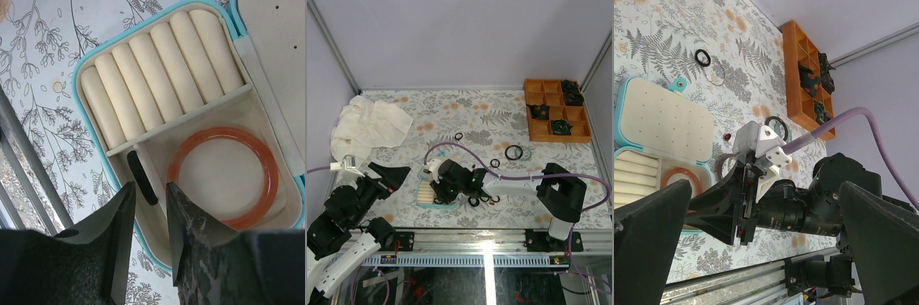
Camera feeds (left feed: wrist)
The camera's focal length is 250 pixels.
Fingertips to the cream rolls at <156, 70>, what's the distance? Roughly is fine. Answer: 7 cm from the fingertips.
